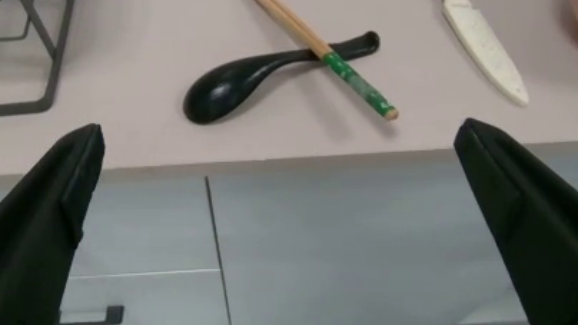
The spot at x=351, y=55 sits 371 mm from the camera.
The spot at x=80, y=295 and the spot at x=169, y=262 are 151 mm apart.
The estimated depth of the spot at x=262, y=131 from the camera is 327 mm.
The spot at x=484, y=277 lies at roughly 627 mm from the camera.
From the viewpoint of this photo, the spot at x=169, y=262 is 477 mm away.
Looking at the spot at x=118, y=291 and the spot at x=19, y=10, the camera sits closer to the spot at x=19, y=10.
